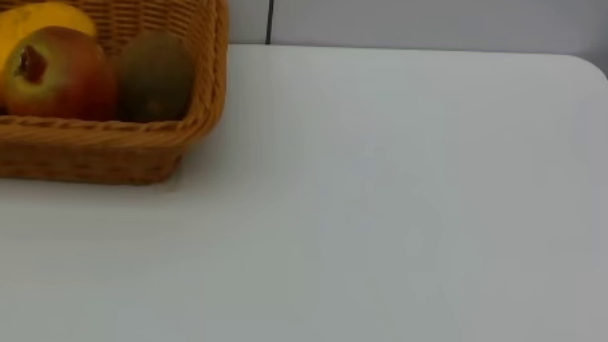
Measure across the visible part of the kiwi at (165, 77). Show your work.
Physical span ≈ 5.2 cm
Edge pixels: (118, 77), (193, 77)
Apparent span = 193 - 118 = 75 px
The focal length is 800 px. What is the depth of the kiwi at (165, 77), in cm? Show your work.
Distance = focal length × physical span / apparent span = 800 × 5.2 / 75 = 55.5 cm
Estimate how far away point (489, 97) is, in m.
0.638
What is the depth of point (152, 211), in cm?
54.1
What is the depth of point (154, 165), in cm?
53.4
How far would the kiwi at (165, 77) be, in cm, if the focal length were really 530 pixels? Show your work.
Distance = focal length × physical span / apparent span = 530 × 5.2 / 75 = 36.7 cm
